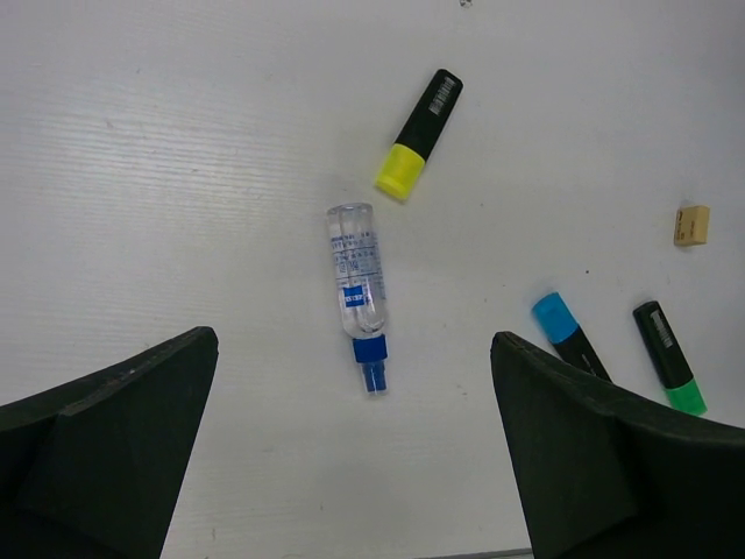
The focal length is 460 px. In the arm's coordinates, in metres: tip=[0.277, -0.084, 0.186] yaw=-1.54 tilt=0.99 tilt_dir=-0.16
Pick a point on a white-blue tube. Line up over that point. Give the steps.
White-blue tube: pixel (355, 280)
Where the gripper would land: (290, 330)
Error right in the picture: about 0.039 m
Error up in the picture: about 0.034 m
Picture right, in the arm's axes = (cos(yaw), sin(yaw)) = (cos(-1.54), sin(-1.54)) = (0.031, -1.000)
Picture up, in the arm's axes = (-sin(yaw), cos(yaw)) = (1.000, 0.031)
Move = error right * picture right + error up * picture up = 0.039 * (0.031, -1.000) + 0.034 * (1.000, 0.031) = (0.035, -0.038) m
Goal = tip + move = (0.277, -0.084) + (0.035, -0.038) = (0.312, -0.122) m
Distance to move = sqrt(0.035^2 + (-0.038)^2) = 0.052 m
Already lined up (within 0.02 m)? 0.052 >= 0.02, so no
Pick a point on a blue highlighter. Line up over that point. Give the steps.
Blue highlighter: pixel (568, 333)
Where the gripper would land: (290, 330)
Error right in the picture: about 0.212 m
Error up in the picture: about -0.003 m
Picture right, in the arm's axes = (cos(yaw), sin(yaw)) = (cos(-1.54), sin(-1.54)) = (0.031, -1.000)
Picture up, in the arm's axes = (-sin(yaw), cos(yaw)) = (1.000, 0.031)
Move = error right * picture right + error up * picture up = 0.212 * (0.031, -1.000) + (-0.003) * (1.000, 0.031) = (0.004, -0.212) m
Goal = tip + move = (0.277, -0.084) + (0.004, -0.212) = (0.281, -0.296) m
Distance to move = sqrt(0.004^2 + (-0.212)^2) = 0.212 m
Already lined up (within 0.02 m)? 0.212 >= 0.02, so no
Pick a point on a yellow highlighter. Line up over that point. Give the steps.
Yellow highlighter: pixel (419, 134)
Where the gripper would land: (290, 330)
Error right in the picture: about 0.088 m
Error up in the picture: about 0.141 m
Picture right, in the arm's axes = (cos(yaw), sin(yaw)) = (cos(-1.54), sin(-1.54)) = (0.031, -1.000)
Picture up, in the arm's axes = (-sin(yaw), cos(yaw)) = (1.000, 0.031)
Move = error right * picture right + error up * picture up = 0.088 * (0.031, -1.000) + 0.141 * (1.000, 0.031) = (0.144, -0.084) m
Goal = tip + move = (0.277, -0.084) + (0.144, -0.084) = (0.421, -0.168) m
Distance to move = sqrt(0.144^2 + (-0.084)^2) = 0.167 m
Already lined up (within 0.02 m)? 0.167 >= 0.02, so no
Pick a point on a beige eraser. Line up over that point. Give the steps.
Beige eraser: pixel (692, 225)
Where the gripper would land: (290, 330)
Error right in the picture: about 0.339 m
Error up in the picture: about 0.091 m
Picture right, in the arm's axes = (cos(yaw), sin(yaw)) = (cos(-1.54), sin(-1.54)) = (0.031, -1.000)
Picture up, in the arm's axes = (-sin(yaw), cos(yaw)) = (1.000, 0.031)
Move = error right * picture right + error up * picture up = 0.339 * (0.031, -1.000) + 0.091 * (1.000, 0.031) = (0.102, -0.336) m
Goal = tip + move = (0.277, -0.084) + (0.102, -0.336) = (0.379, -0.420) m
Distance to move = sqrt(0.102^2 + (-0.336)^2) = 0.351 m
Already lined up (within 0.02 m)? 0.351 >= 0.02, so no
